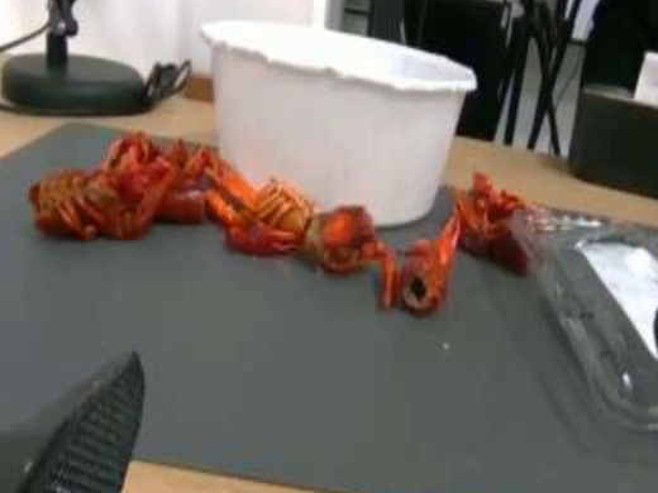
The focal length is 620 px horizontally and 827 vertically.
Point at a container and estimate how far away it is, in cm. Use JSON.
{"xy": [342, 115], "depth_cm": 43.2}
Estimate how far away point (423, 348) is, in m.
0.339
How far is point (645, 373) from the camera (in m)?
0.300
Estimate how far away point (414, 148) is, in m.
0.459
